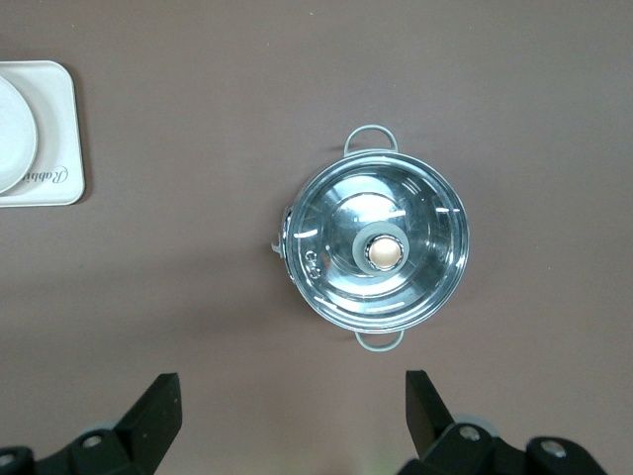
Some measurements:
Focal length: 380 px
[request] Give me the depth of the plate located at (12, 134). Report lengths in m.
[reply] 0.599 m
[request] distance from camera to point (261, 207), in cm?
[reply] 62.3 cm
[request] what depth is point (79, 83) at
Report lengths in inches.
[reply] 23.4 in
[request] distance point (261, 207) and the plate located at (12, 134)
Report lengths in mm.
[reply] 408 mm
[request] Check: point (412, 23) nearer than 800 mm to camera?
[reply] Yes
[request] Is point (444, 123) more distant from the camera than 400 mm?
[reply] Yes
